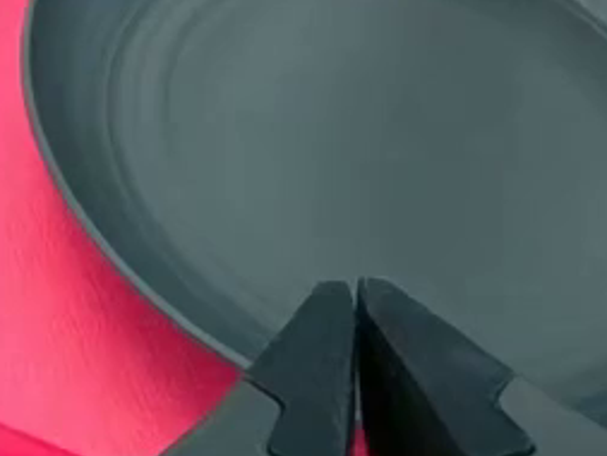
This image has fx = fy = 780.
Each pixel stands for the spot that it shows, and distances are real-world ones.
[request] What's the straight distance from the spot at (51, 219) over to the spot at (425, 22)? Roughly is fine. Tell me briefly.
[reply] Estimated: 162 mm.
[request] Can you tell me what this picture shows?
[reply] A robot gripper's two dark fingers are over the edge of an empty, round, dark grey dish that sits on a bright pinkish-red surface.
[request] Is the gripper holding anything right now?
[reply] Nothing that can be seen
[request] depth check: the tray at pixel (190, 392) beyond the spot at (375, 406)?
[reply] Yes
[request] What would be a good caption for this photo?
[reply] A gripper reaches over an empty grey dish on a vivid pinkish-red surface.
[request] Checking: how far is the tray at pixel (190, 392) from the spot at (375, 406)? Roughly is fine. Tell me briefly.
[reply] Looks like 118 mm.
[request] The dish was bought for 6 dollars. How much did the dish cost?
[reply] The dish cost 6 dollars.
